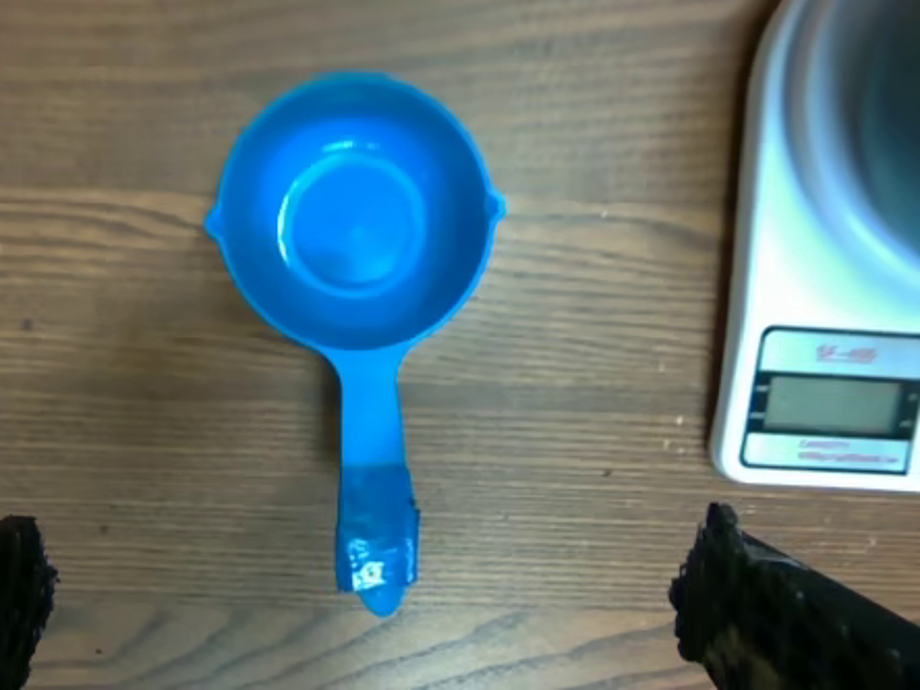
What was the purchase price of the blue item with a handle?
The purchase price cannot be determined from the photograph.
Relative to the gripper, how far over to the left or right is the scoop at (359, 237) in inches? Leave out the unit. Use signs: + is left.
0.3
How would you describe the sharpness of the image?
Slightly soft and blurry
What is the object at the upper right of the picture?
A digital weighing scale
